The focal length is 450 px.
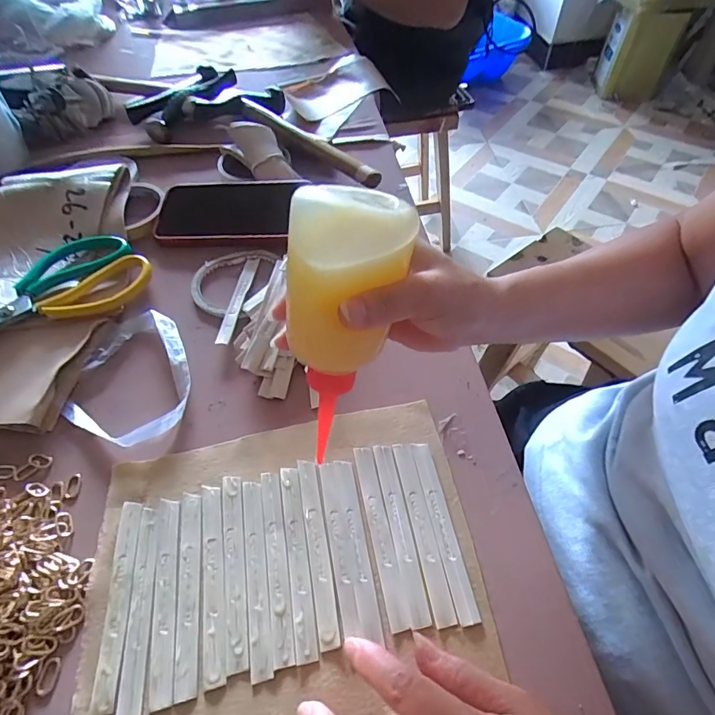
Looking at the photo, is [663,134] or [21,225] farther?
[663,134]

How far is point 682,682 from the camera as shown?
9.55 inches

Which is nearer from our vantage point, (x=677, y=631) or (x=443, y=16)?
(x=677, y=631)

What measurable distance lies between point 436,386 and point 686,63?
225.1 cm

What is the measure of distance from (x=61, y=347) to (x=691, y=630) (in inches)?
18.82

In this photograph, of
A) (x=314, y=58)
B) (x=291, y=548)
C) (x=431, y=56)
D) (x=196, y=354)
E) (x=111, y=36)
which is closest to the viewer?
(x=291, y=548)

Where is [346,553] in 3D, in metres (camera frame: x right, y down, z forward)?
(-0.007, 0.125, 0.287)

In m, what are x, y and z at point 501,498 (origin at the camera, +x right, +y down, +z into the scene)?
(0.098, 0.097, 0.307)

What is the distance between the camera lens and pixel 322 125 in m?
0.591

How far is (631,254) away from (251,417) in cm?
31.0

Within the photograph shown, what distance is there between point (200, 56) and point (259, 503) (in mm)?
793

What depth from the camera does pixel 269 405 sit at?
353 millimetres

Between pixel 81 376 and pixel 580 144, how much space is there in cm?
195.1

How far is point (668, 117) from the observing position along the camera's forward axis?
1825 millimetres

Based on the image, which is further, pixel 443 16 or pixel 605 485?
pixel 443 16

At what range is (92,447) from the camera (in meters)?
0.334

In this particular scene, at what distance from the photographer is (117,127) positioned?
0.614 meters

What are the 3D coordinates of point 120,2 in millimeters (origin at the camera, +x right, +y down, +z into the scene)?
(-473, -711, 896)

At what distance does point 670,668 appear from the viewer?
0.811 feet

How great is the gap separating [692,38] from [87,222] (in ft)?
7.540

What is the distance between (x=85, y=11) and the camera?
77.9 cm

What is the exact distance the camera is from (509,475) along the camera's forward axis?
1.034ft

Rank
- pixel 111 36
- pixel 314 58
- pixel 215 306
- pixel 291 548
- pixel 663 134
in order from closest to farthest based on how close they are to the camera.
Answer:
pixel 291 548 < pixel 215 306 < pixel 314 58 < pixel 111 36 < pixel 663 134
